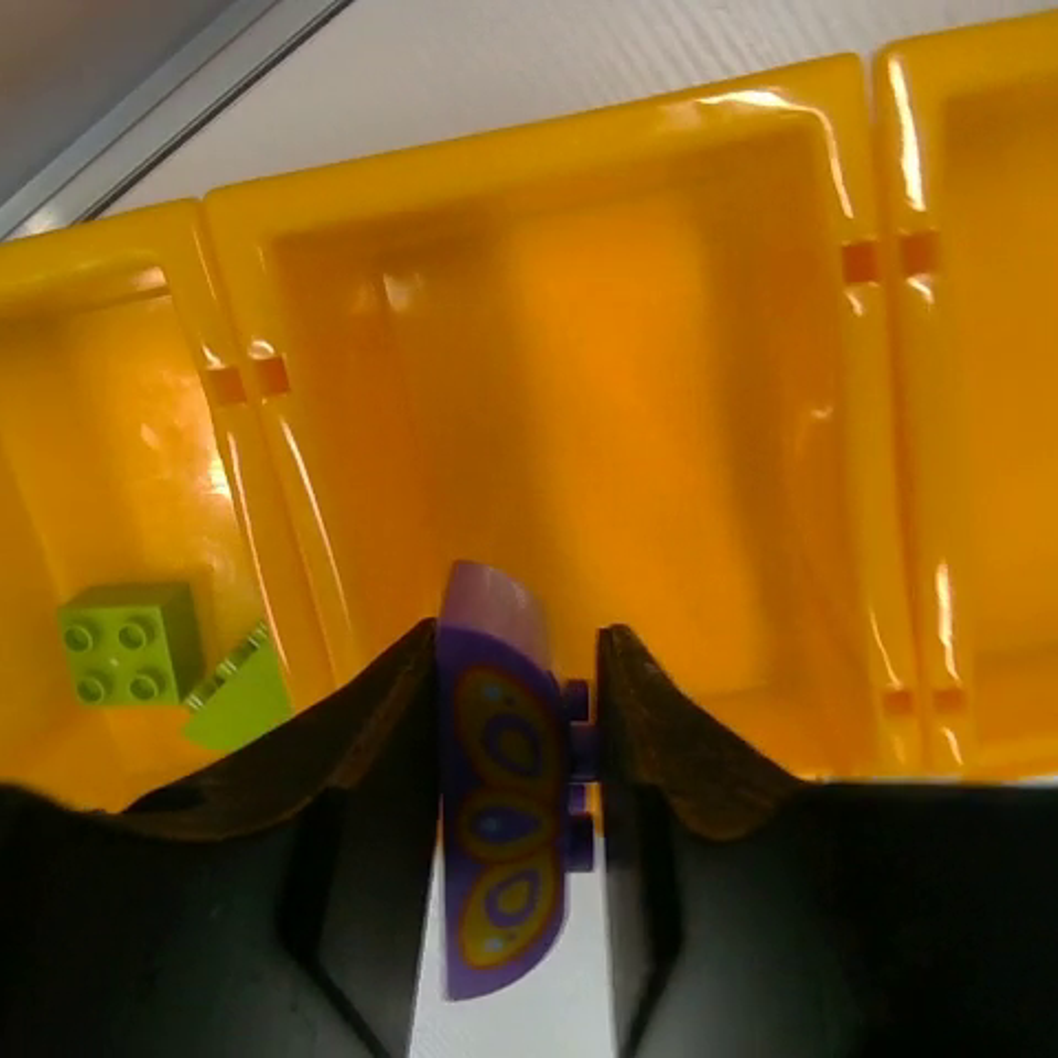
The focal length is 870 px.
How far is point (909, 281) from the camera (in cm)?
15.3
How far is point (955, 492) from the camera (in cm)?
16.5
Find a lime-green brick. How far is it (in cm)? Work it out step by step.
Location: (131, 640)
Edge pixels: (128, 584), (132, 703)
Size in pixels = sqrt((132 - 128)^2 + (703 - 584)^2) = 119 px
True size: about 3.5 cm
Depth = focal length * true size / size in pixels = 870 * 3.5 / 119 = 25.6 cm
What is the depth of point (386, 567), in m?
0.20
